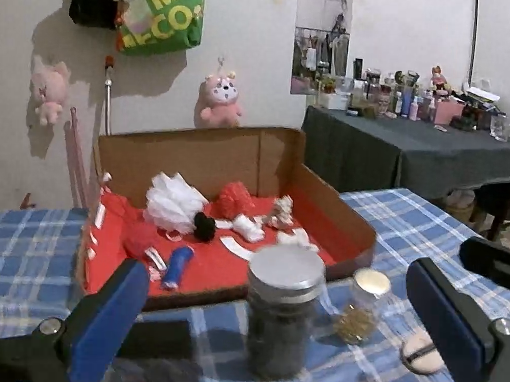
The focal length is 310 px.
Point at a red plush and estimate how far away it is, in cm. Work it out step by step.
Pixel: (234, 200)
Opposite edges: (228, 183), (236, 217)
Apparent span = sqrt((236 - 228)**2 + (217 - 183)**2) = 35 px
Physical span ~ 5.5 cm
Distance = focal length * physical span / apparent span = 310 * 5.5 / 35 = 48.7 cm
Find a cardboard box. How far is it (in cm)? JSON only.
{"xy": [265, 159], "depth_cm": 57.3}
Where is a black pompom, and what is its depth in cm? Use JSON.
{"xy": [203, 226], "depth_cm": 43.3}
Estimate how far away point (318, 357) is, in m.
0.28
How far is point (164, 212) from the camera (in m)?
0.44
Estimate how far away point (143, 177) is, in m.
0.50
